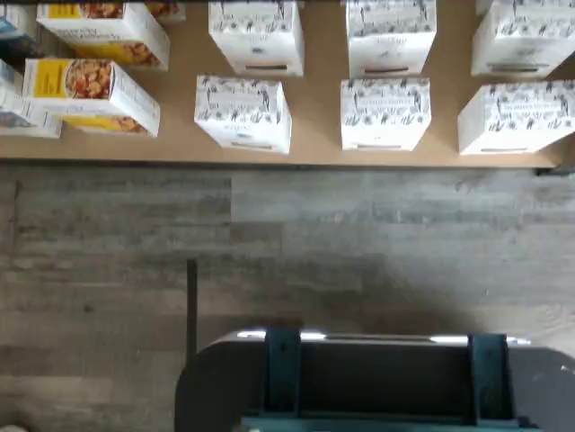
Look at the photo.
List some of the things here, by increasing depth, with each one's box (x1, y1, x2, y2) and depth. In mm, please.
white yellow food box: [457, 81, 575, 155]; 722 mm
white patterned box: [341, 78, 431, 151]; 746 mm
white yellow food box: [472, 0, 575, 78]; 748 mm
white yellow food box: [194, 76, 292, 154]; 763 mm
white yellow food box: [346, 0, 437, 78]; 772 mm
white yellow food box: [22, 59, 161, 137]; 773 mm
white yellow food box: [208, 1, 305, 76]; 802 mm
white yellow food box: [37, 3, 170, 69]; 825 mm
white yellow food box: [0, 4, 69, 71]; 847 mm
white yellow food box: [0, 60, 62, 138]; 855 mm

